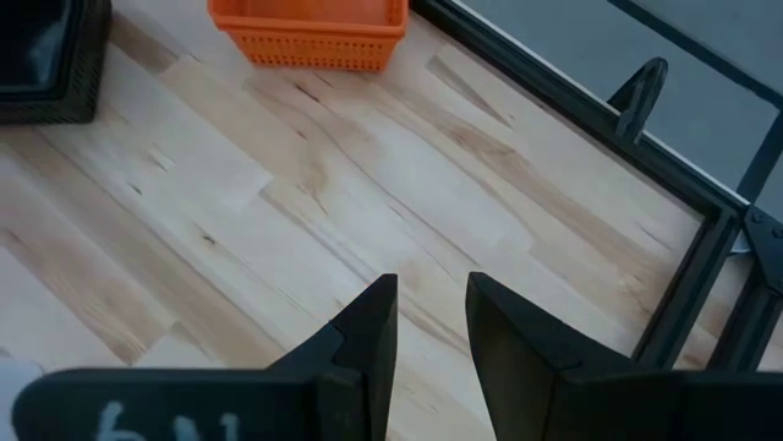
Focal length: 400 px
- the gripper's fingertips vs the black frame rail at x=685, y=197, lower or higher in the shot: Lower.
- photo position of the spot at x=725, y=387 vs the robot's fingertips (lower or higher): Lower.
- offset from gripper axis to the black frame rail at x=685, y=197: Right 260 mm; down 50 mm.
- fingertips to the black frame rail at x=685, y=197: 369 mm.
